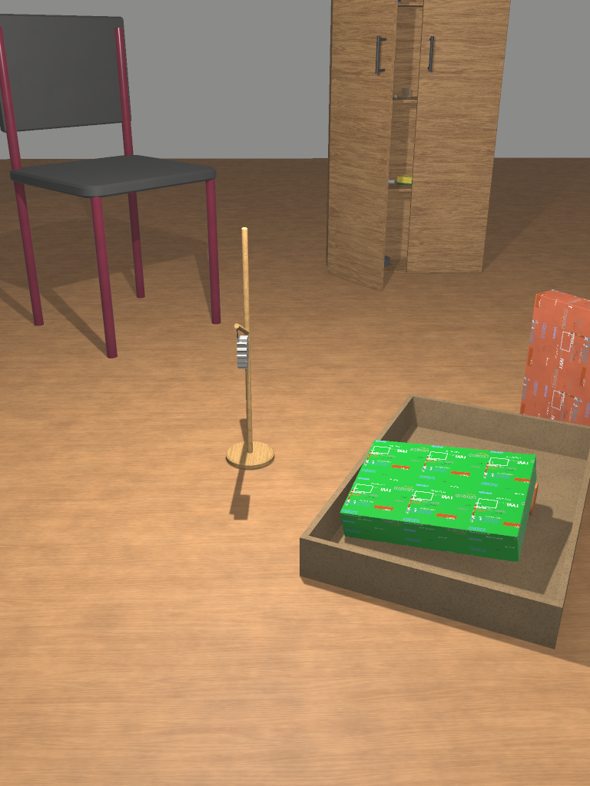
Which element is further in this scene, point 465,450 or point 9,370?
point 9,370

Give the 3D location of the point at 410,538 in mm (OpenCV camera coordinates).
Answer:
(193, 243, 1290)

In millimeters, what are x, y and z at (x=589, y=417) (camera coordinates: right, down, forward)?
(609, 52, 1601)

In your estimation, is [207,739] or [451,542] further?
[451,542]

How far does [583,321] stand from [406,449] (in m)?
0.468

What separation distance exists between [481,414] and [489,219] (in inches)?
91.00

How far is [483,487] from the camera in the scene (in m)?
1.303

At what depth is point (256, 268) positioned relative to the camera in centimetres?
293.4

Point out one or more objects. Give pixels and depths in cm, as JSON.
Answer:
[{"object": "gear", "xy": [243, 352], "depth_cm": 129.8}]

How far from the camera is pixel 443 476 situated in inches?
52.96

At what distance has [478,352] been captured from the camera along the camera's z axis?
84.70 inches

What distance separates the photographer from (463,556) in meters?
1.301

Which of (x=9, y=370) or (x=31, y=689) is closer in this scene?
(x=31, y=689)

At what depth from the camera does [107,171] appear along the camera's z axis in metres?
2.123

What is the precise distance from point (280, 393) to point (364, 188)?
1.013m

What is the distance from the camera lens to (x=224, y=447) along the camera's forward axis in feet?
5.409

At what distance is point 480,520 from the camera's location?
48.93 inches

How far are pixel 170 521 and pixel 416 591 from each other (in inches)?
18.58
